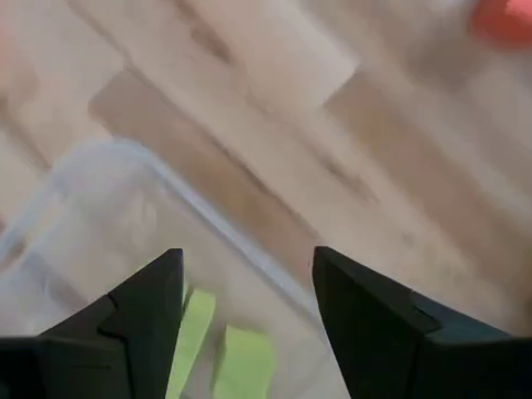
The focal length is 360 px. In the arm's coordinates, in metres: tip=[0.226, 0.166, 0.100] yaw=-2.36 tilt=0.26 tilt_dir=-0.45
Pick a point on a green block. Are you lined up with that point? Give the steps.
Green block: pixel (247, 361)
Where the gripper would land: (252, 208)
Gap right in the image ≈ -0.001 m
Gap up in the image ≈ -0.093 m
Image right, in the arm's axes = (cos(yaw), sin(yaw)) = (cos(-2.36), sin(-2.36)) = (-0.710, -0.704)
Image up, in the arm's axes = (-sin(yaw), cos(yaw)) = (0.704, -0.710)
Move = gap right × image right + gap up × image up = -0.001 × (-0.710, -0.704) + (-0.093) × (0.704, -0.710) = (-0.065, 0.067) m
New position = tip + move = (0.226, 0.166) + (-0.065, 0.067) = (0.161, 0.233) m
Distance to move = √((-0.065)² + 0.067²) = 0.093 m
Lined up (within 0.02 m)? 0.093 ≥ 0.02, so no
